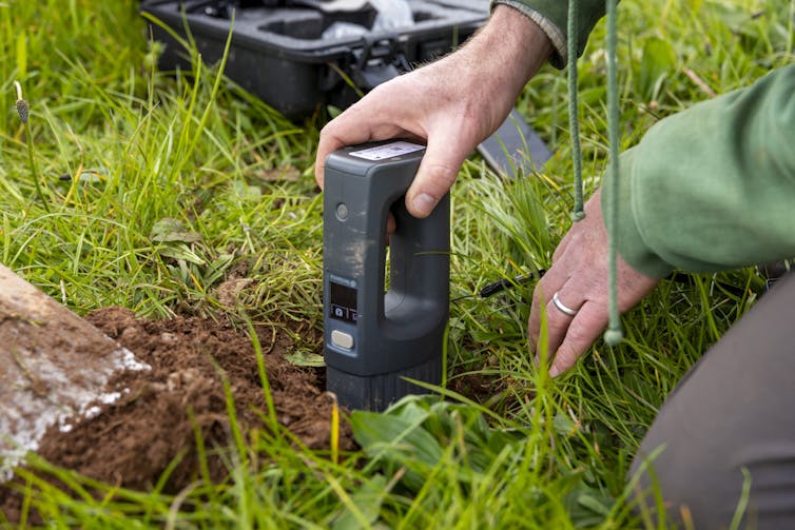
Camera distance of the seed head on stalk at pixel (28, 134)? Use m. 1.241 m
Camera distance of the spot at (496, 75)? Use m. 1.118 m
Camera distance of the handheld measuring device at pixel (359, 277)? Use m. 1.051 m
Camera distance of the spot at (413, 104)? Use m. 1.087 m
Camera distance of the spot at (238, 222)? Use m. 1.326 m
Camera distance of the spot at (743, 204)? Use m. 0.948 m
